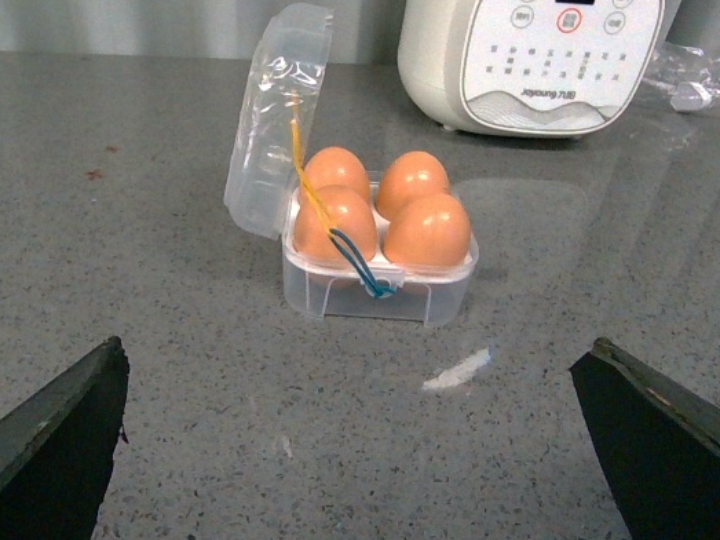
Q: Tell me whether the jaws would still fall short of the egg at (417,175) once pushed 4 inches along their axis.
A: yes
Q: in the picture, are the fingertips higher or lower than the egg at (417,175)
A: lower
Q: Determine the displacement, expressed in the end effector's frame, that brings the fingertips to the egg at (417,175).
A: 54 millimetres right, 48 millimetres down and 199 millimetres forward
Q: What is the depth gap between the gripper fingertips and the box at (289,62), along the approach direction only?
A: approx. 142 millimetres
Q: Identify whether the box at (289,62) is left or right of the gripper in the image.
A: left
